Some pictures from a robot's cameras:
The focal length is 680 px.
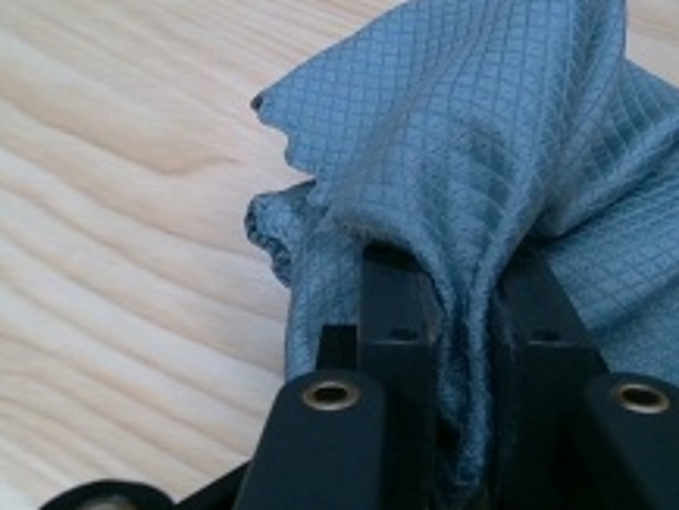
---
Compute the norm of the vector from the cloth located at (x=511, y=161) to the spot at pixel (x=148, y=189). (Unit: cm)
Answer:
10.7
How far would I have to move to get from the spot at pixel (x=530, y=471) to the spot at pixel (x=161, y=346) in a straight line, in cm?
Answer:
9.3
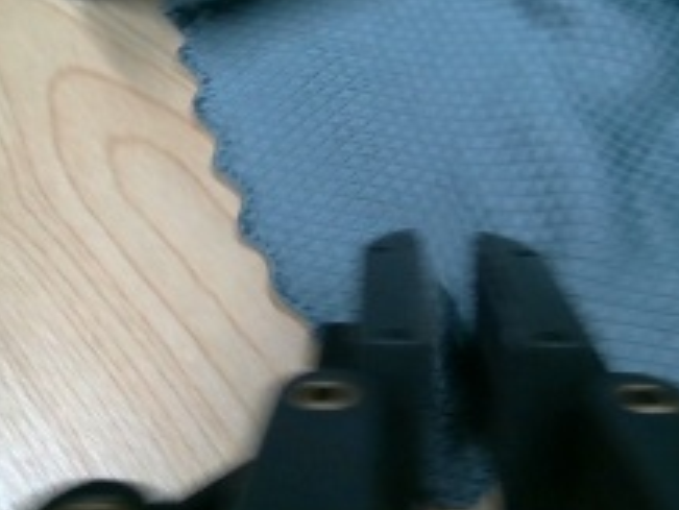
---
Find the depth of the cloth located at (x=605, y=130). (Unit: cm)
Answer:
11.4
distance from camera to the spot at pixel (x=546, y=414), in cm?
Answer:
7.3
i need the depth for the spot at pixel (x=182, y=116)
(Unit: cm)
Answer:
13.3
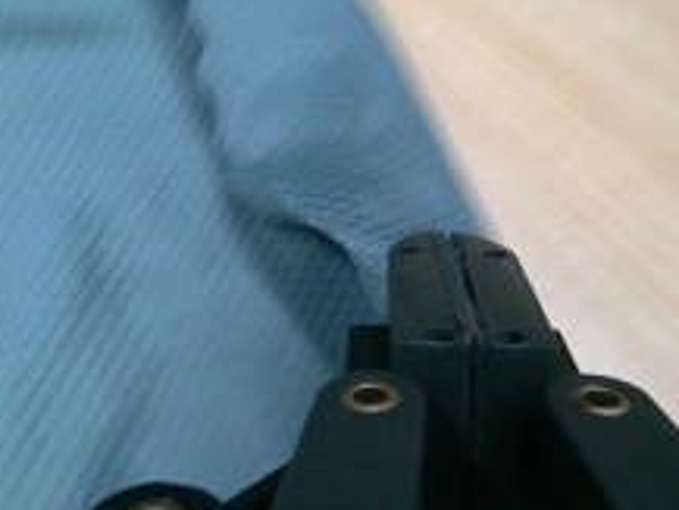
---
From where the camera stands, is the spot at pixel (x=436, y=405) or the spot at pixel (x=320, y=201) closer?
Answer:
spot at pixel (x=436, y=405)
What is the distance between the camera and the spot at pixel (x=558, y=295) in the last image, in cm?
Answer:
13.6
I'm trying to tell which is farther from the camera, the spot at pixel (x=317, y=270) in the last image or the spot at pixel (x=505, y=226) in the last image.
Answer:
spot at pixel (x=505, y=226) in the last image
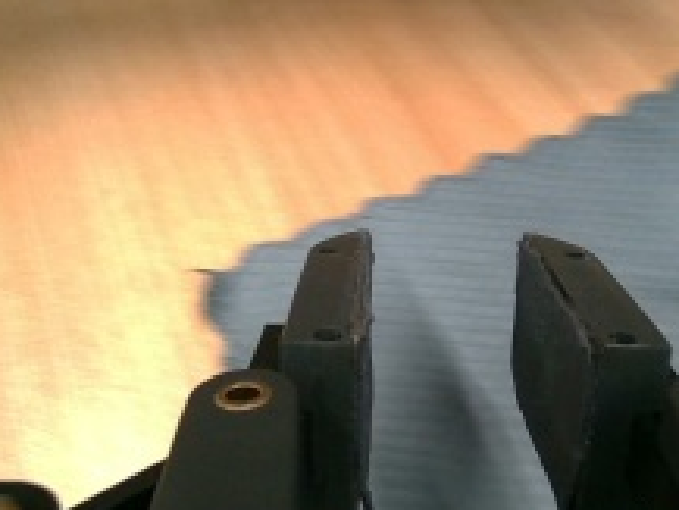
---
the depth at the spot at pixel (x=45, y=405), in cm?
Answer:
12.7
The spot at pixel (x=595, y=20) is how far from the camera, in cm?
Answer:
17.2
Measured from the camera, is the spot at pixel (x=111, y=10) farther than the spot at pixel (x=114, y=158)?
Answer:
Yep
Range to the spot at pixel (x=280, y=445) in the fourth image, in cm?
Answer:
6.2
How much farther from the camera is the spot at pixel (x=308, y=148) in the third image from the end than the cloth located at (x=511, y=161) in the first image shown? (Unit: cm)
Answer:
2.2
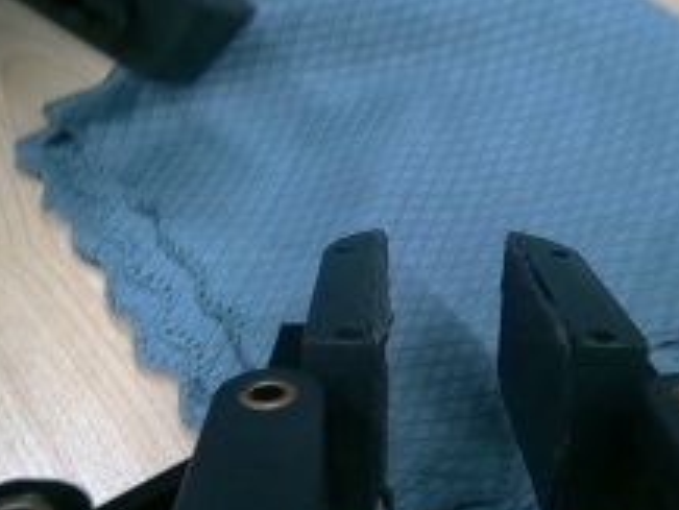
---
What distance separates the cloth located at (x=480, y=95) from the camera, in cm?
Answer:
14.1
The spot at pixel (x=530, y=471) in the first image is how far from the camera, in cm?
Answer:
7.7
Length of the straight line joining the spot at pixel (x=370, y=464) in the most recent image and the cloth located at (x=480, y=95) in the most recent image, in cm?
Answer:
9.3
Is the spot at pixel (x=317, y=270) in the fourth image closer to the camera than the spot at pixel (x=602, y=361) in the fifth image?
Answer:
Nope
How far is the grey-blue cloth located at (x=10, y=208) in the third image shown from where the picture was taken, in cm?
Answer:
13.7
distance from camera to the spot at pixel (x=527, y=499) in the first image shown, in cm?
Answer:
7.8
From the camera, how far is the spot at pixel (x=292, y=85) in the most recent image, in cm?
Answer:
14.7
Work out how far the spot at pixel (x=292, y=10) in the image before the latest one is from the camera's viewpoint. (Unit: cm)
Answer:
18.4
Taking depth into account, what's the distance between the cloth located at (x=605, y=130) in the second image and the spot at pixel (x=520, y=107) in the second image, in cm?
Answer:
1.5
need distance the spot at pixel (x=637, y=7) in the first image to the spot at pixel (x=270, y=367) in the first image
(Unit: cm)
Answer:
14.7
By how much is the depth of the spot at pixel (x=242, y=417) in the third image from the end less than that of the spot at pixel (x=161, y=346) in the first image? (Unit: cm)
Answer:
2.7
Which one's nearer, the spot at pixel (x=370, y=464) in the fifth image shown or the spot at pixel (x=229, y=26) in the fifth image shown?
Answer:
spot at pixel (x=370, y=464) in the fifth image shown
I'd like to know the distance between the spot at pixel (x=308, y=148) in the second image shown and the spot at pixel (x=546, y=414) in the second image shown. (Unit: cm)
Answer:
6.2
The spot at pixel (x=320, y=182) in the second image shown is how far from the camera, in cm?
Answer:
11.1
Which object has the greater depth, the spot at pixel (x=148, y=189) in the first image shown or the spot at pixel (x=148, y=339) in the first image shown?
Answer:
spot at pixel (x=148, y=189) in the first image shown
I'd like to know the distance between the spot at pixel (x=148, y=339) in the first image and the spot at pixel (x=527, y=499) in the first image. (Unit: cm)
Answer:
9.6
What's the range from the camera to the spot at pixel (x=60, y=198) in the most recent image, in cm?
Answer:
14.2
